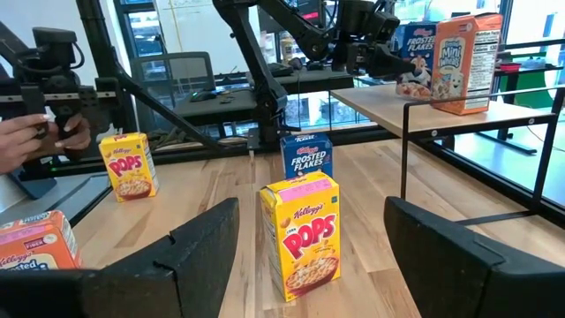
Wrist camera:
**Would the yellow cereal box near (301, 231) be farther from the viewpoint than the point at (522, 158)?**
No

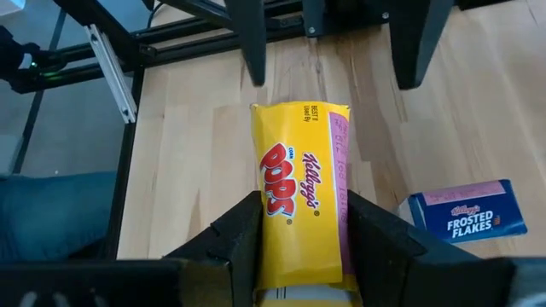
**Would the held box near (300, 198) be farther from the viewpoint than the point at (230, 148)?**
No

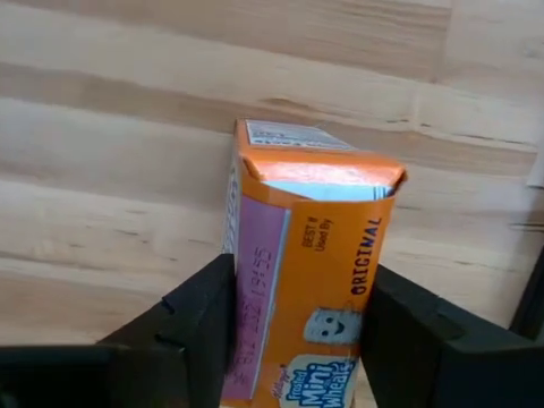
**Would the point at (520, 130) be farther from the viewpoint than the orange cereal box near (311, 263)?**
Yes

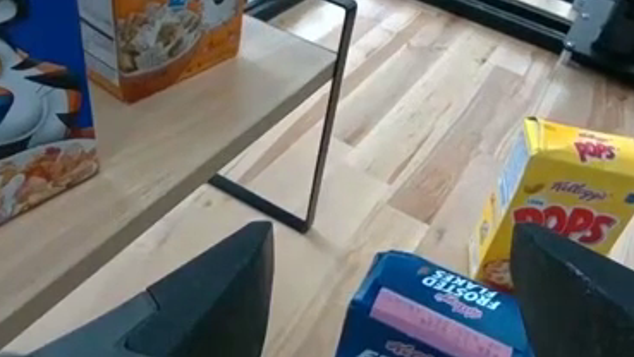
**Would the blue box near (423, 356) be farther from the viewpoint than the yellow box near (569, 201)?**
No

